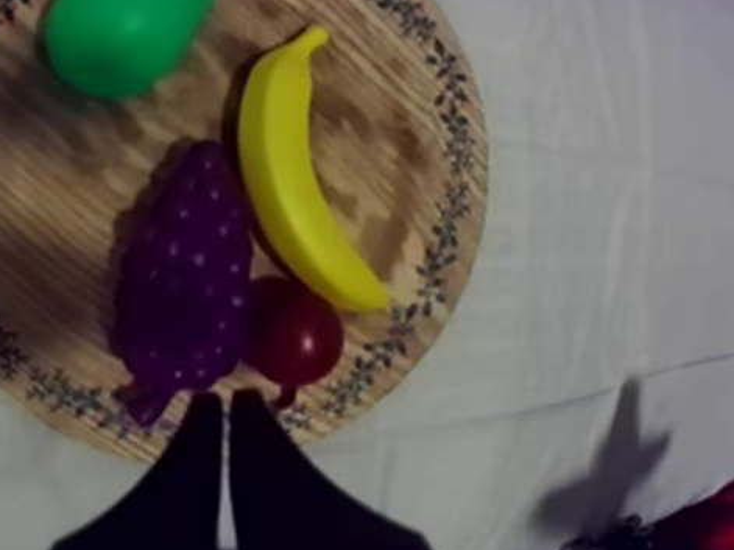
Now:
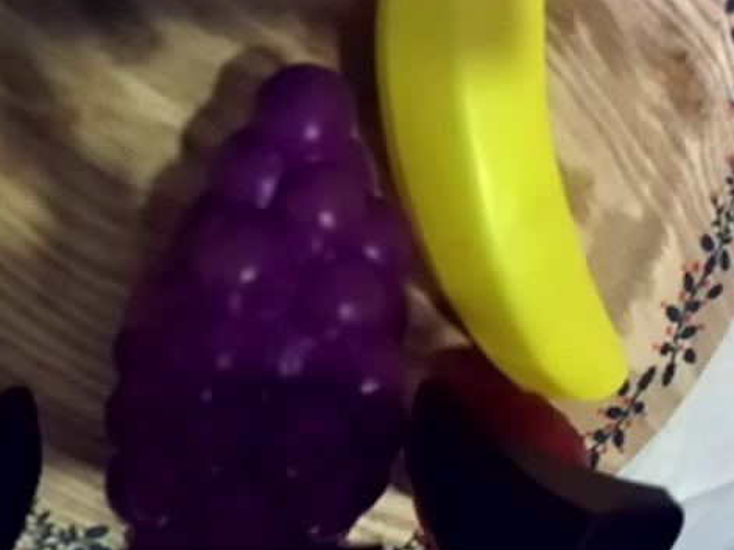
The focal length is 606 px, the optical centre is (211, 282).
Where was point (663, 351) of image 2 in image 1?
[419, 294]
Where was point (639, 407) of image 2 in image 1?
[411, 329]
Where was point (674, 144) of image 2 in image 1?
[406, 177]
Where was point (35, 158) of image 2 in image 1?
[82, 182]
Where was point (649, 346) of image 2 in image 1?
[408, 290]
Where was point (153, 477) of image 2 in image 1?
[141, 306]
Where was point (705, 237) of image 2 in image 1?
[435, 227]
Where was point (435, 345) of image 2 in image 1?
[274, 283]
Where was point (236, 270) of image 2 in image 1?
[178, 212]
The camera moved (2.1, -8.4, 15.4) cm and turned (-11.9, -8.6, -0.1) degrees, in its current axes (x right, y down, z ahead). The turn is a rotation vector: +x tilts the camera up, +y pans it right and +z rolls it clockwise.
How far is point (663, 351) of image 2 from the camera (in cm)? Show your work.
Match in image 1: (419, 294)
Lens distortion: too large to triangulate
Depth by eye ~ 15.8 cm
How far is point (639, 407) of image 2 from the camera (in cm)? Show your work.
Match in image 1: (411, 329)
Lens distortion: too large to triangulate
Depth by eye ~ 16.4 cm
